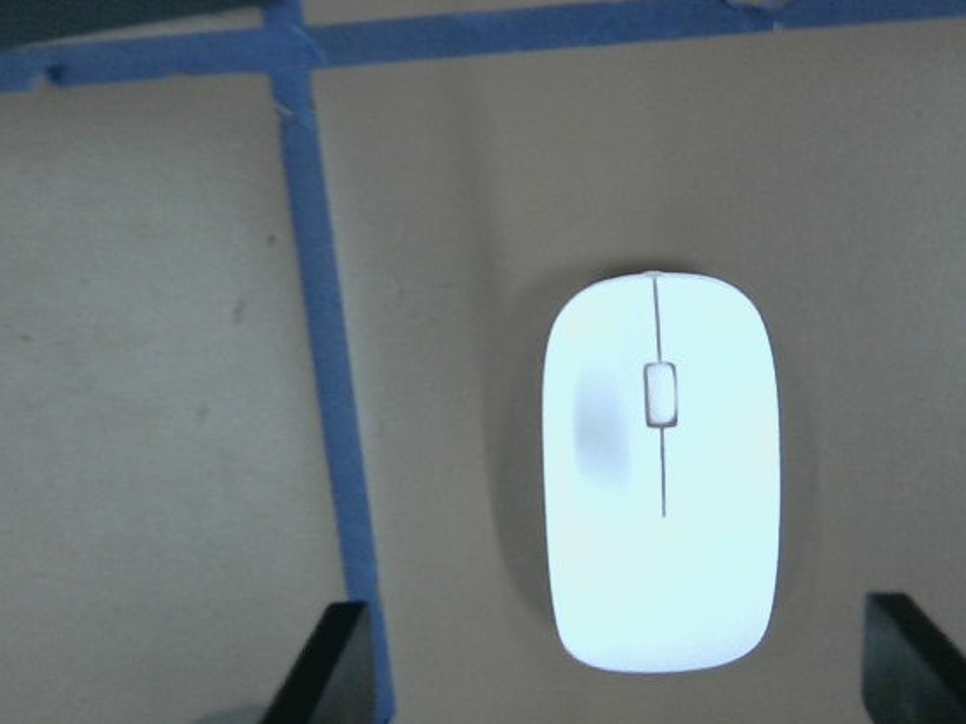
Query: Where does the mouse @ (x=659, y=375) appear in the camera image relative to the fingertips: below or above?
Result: In the camera image, the mouse @ (x=659, y=375) is above the fingertips.
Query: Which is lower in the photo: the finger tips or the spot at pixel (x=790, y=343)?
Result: The finger tips are lower in the photo.
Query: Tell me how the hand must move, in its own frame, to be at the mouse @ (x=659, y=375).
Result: It's 0.5 in right, 1.6 in up and 1.5 in forward.
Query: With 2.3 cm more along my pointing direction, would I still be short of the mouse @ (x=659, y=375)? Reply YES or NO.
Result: YES.
